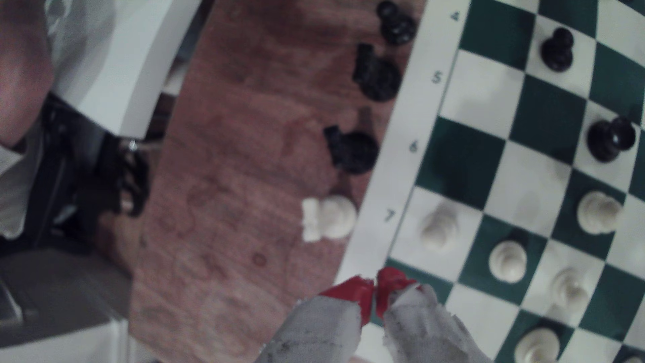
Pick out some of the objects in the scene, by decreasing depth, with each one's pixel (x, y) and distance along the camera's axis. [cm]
- white chess pawn: [333, 217]; 19.5 cm
- black chess pawn: [397, 28]; 19.2 cm
- black chess pawn: [355, 153]; 19.1 cm
- green white chessboard: [484, 166]; 18.9 cm
- black chess pawn: [379, 80]; 18.6 cm
- white chess pawn: [439, 232]; 17.0 cm
- black chess pawn: [556, 52]; 16.3 cm
- white chess pawn: [507, 261]; 16.0 cm
- white chess pawn: [568, 292]; 15.6 cm
- black chess pawn: [605, 139]; 15.1 cm
- white chess pawn: [598, 213]; 14.5 cm

